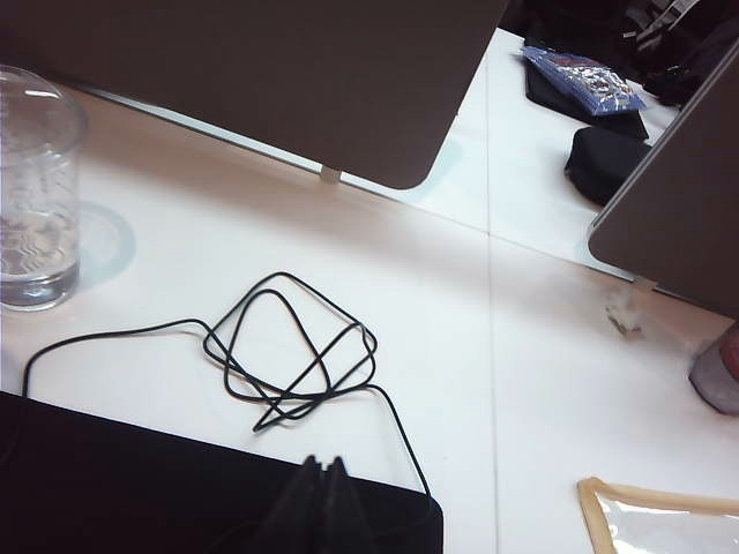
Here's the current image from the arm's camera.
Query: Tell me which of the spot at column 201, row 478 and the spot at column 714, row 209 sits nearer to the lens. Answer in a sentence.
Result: The spot at column 201, row 478 is closer.
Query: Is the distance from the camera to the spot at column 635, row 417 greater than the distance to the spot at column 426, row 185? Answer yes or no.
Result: No.
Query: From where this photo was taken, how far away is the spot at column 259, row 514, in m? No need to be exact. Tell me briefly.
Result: Around 0.34 metres.
